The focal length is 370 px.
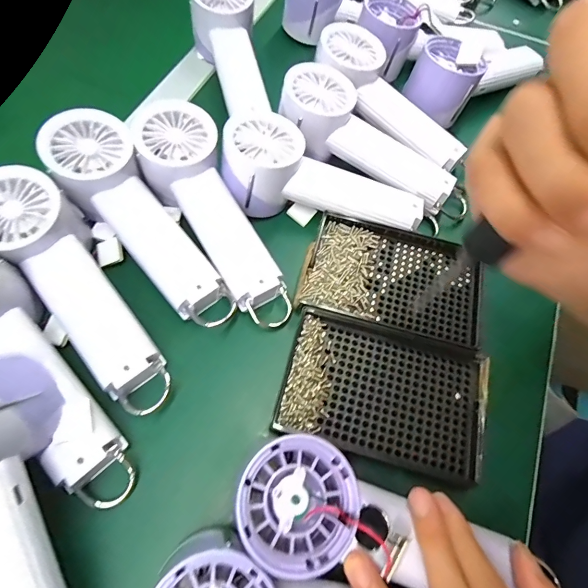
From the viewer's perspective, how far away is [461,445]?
9.93 inches

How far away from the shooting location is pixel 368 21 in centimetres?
36.8

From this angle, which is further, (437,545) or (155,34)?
(155,34)

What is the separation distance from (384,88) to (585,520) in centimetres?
45.1

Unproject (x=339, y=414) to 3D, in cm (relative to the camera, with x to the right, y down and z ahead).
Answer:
(3.1, 8.3, 25.5)

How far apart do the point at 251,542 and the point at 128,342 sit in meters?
0.147

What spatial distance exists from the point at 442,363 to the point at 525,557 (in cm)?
11.9

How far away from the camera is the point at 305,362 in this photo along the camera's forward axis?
26.3cm

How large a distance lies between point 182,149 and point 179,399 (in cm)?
19.3

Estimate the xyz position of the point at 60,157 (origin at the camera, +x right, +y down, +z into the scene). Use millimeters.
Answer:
(-171, -100, 273)

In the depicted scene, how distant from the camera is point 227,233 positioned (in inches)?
11.59

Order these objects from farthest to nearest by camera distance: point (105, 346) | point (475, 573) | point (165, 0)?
point (165, 0), point (105, 346), point (475, 573)

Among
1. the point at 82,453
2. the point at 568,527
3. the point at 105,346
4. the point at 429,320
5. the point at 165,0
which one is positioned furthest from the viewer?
the point at 165,0

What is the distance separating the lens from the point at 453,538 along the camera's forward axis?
20.0 cm

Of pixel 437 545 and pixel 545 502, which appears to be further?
pixel 545 502

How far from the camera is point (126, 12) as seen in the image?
921mm

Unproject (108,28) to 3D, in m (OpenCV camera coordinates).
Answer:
(-0.459, -0.658, 0.925)

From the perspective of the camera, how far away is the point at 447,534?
20.1cm

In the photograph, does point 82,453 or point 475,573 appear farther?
point 82,453

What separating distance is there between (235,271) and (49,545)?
0.194 metres

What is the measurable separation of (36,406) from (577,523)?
0.459 meters

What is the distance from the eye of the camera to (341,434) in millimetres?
250

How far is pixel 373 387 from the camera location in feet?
0.869
